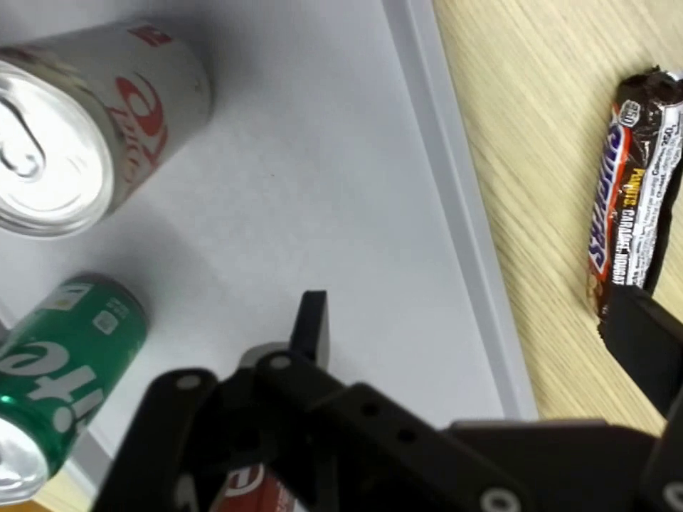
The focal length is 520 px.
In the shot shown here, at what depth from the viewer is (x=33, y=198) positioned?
16.3cm

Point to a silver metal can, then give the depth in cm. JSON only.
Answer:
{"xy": [89, 121], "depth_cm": 15.0}

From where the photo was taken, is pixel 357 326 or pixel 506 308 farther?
pixel 357 326

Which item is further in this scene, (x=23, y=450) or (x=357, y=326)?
(x=357, y=326)

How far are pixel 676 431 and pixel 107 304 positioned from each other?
10.63 inches

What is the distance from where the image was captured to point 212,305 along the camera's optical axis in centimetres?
30.5

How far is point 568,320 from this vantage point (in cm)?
29.8

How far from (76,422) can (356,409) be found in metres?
0.195

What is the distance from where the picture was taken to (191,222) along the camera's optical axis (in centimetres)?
28.1

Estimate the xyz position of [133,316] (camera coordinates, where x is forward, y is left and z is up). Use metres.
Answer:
(0.295, 0.115, -0.033)

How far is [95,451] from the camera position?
14.25 inches

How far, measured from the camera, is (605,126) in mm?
245

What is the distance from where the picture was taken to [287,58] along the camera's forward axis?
0.780 feet

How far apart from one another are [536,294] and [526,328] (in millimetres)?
25

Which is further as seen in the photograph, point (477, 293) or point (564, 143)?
point (477, 293)

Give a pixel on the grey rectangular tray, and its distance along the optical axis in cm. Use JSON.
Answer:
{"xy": [337, 199], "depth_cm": 26.9}

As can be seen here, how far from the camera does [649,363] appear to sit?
132 mm

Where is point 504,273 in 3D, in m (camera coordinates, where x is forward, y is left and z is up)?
(0.286, -0.091, -0.010)

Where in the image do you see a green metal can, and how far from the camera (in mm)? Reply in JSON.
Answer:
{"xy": [46, 385], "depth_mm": 229}

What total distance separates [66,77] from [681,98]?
22.9 centimetres
